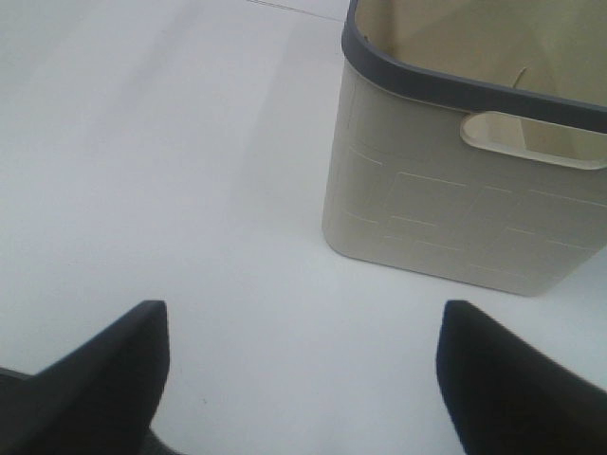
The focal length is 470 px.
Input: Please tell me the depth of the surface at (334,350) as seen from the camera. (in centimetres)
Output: 38.3 cm
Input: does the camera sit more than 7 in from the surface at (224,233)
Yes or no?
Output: yes
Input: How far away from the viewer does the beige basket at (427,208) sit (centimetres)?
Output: 36.1 cm
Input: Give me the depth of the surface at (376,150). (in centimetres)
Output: 32.6 cm
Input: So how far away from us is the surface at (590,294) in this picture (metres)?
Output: 0.448 m
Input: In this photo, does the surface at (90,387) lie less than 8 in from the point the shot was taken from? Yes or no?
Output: yes
